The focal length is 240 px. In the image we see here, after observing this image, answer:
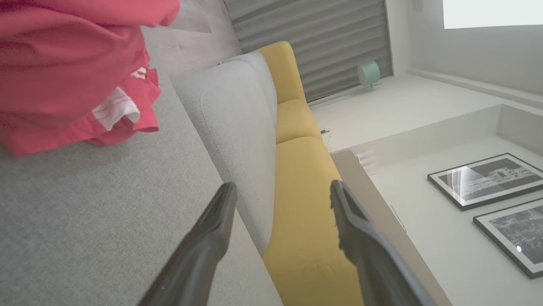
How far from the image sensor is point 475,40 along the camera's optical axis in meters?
2.298

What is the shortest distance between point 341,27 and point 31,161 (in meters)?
3.932

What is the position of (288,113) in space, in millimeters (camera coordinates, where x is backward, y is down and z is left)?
(-2354, -384, -167)

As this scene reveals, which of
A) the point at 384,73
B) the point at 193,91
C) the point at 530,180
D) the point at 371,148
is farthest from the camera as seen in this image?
the point at 384,73

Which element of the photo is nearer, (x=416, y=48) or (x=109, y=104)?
(x=109, y=104)

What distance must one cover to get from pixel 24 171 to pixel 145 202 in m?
0.101

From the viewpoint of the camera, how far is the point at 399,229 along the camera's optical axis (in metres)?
1.128

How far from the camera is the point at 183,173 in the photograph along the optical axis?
0.322 metres

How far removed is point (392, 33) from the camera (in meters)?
3.438

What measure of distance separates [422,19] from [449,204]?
2.722 meters

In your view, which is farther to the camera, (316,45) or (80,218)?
(316,45)

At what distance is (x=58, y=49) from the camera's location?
0.103m

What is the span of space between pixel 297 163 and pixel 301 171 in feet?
0.316

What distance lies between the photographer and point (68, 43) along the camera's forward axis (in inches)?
4.15

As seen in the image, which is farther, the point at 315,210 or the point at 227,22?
the point at 227,22

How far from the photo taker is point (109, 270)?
179 mm

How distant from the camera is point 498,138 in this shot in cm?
190.7

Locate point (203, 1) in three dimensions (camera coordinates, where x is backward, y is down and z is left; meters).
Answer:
(-2.240, -1.377, 0.620)

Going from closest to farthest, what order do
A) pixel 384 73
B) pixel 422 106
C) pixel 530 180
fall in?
pixel 530 180, pixel 422 106, pixel 384 73

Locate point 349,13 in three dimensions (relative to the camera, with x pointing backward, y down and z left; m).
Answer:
(-3.374, -1.955, -1.091)

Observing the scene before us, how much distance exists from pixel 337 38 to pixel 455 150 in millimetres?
2328

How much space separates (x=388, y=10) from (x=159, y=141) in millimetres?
4020

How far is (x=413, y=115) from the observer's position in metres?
2.197
